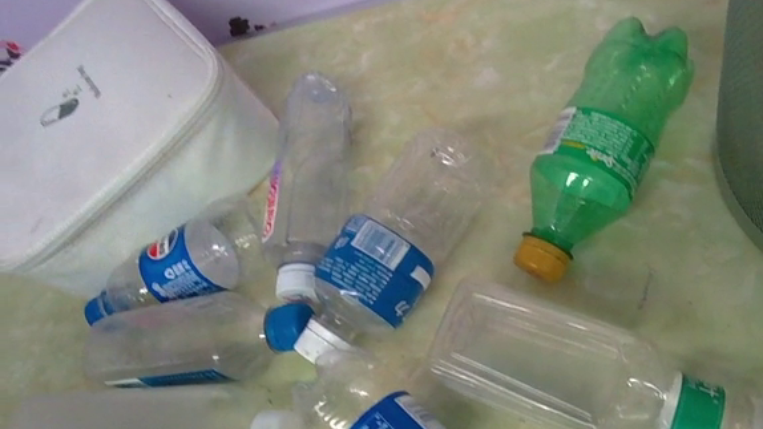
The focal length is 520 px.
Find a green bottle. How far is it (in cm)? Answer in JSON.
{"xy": [592, 164], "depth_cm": 28.1}
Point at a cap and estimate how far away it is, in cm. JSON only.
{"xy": [539, 258], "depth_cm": 29.2}
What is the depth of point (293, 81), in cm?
48.3
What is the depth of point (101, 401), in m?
0.324
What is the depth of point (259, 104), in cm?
43.4
